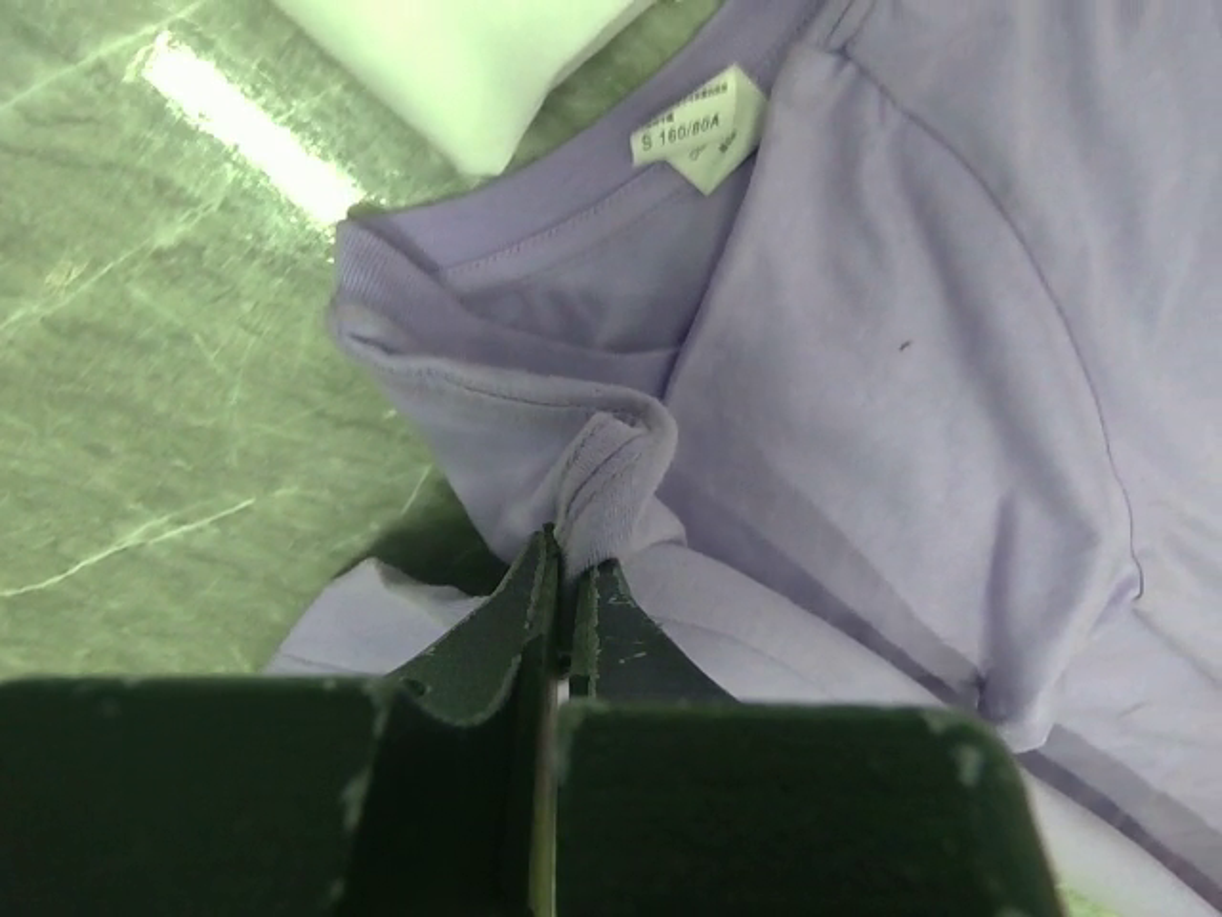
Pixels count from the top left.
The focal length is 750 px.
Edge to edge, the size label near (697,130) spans 2.6 cm.
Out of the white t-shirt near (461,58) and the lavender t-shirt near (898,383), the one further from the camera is the lavender t-shirt.
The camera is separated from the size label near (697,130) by 17.0 cm.
